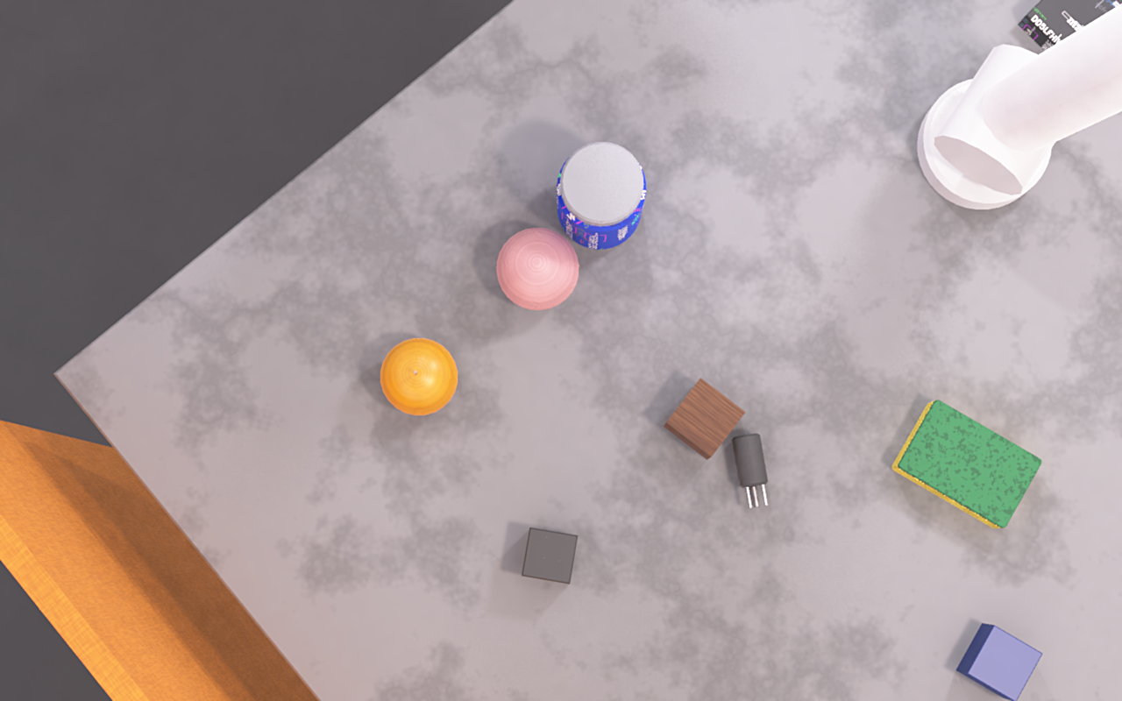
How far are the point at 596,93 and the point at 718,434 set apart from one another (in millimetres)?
307

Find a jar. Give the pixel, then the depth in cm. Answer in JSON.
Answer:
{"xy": [600, 195], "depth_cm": 142.7}

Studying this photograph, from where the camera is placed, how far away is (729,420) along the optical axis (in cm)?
147.3

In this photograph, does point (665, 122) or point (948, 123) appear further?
point (665, 122)

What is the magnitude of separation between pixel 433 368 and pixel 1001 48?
1.665ft

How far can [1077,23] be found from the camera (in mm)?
1524

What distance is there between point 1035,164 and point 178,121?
117.0cm

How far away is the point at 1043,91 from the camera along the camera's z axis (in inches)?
50.33

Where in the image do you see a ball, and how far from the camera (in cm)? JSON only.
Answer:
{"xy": [537, 268], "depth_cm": 146.6}

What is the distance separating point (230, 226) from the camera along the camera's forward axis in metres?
2.224

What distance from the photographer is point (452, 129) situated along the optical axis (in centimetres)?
154.6

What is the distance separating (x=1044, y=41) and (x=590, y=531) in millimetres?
553

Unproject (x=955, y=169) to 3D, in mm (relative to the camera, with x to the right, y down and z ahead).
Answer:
(321, -147, 1506)

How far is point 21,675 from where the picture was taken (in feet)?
7.105

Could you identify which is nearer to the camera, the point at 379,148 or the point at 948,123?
the point at 948,123

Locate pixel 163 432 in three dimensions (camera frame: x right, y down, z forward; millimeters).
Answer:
(-326, 67, 1519)

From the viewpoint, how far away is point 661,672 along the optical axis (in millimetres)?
1496

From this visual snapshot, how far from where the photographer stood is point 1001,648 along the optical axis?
4.771ft

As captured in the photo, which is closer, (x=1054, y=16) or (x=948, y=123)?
(x=948, y=123)
